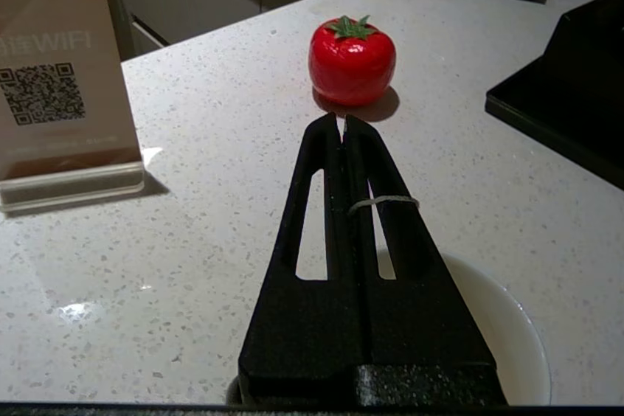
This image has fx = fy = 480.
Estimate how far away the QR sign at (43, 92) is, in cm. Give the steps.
True size ≈ 4.3 cm
Edge pixels: (5, 97), (78, 89)
Size in pixels = sqrt((78 - 5)^2 + (97 - 89)^2) = 73 px
Depth = focal length * true size / size in pixels = 480 * 4.3 / 73 = 28.3 cm
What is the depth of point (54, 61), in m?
0.288
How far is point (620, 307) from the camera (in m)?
0.300
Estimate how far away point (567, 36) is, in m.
0.391
